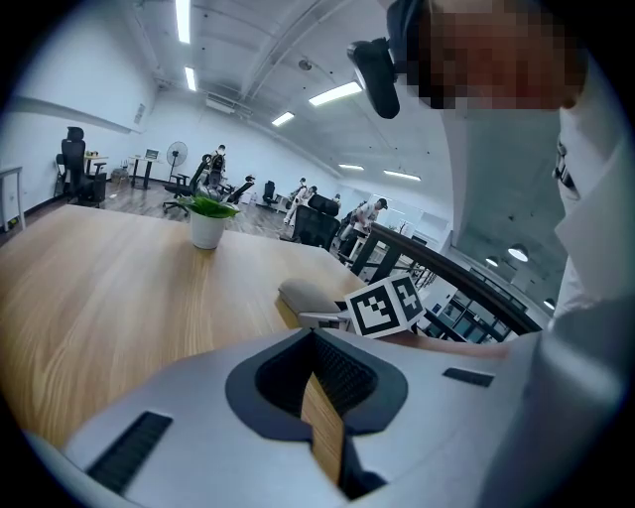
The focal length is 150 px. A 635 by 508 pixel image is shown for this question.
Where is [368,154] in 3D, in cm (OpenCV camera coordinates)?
(200.1, -368.6, 479.9)

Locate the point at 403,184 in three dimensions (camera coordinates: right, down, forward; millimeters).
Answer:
(3169, -2478, 4622)

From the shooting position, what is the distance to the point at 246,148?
14.017 feet

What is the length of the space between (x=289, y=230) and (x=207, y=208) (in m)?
3.99

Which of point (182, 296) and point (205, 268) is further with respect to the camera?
point (205, 268)

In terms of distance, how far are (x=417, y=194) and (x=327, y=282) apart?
5.55 metres

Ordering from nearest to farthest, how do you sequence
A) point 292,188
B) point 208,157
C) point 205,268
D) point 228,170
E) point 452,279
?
point 205,268
point 452,279
point 208,157
point 228,170
point 292,188

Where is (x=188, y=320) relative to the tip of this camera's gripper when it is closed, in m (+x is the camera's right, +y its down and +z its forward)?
(-0.206, 0.053, 0.070)

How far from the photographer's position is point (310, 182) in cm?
624.8

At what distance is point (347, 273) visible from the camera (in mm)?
672

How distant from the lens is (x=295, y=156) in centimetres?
538.2

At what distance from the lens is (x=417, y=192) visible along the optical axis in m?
4.33

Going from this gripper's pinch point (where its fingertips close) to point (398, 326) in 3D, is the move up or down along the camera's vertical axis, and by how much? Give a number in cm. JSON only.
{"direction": "down", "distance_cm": 2.7}

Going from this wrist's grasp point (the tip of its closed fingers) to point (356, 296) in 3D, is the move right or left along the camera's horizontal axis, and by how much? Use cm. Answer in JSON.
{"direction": "right", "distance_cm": 4.6}

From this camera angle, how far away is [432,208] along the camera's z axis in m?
4.03

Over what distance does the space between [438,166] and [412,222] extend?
1.98 metres

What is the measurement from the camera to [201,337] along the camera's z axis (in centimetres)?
17.1

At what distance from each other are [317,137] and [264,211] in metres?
3.61

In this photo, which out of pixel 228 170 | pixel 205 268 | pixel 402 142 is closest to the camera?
pixel 205 268

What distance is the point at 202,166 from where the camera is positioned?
2.02 metres

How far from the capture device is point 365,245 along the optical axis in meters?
0.81

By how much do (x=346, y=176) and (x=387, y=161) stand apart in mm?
1951

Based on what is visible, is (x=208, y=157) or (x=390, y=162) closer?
(x=208, y=157)

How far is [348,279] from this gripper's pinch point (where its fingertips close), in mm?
524

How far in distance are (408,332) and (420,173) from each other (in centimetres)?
587.1

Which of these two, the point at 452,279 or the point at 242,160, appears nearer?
the point at 452,279

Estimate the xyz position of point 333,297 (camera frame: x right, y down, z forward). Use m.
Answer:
(0.057, 0.133, 0.438)
